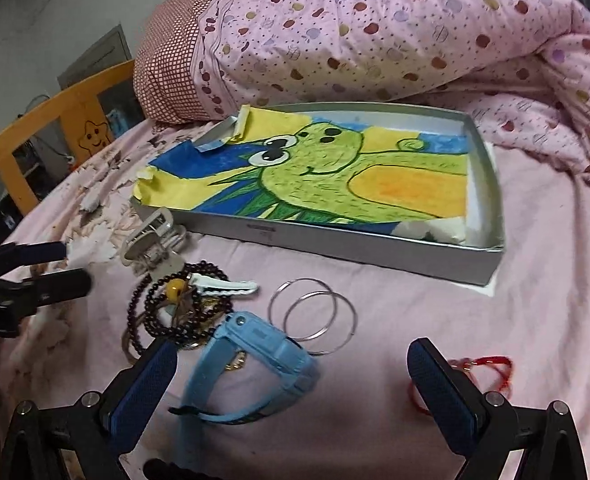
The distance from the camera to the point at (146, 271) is 21.9 cm.
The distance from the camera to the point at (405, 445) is 9.6 cm.
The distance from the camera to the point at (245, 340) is 12.5 cm.
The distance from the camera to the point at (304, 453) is 10.4 cm.
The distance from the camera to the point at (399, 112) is 31.9 cm.
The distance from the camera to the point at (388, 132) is 32.8 cm.
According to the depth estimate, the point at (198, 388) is 12.9 cm from the camera.
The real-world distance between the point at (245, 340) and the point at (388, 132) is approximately 31.4 cm.
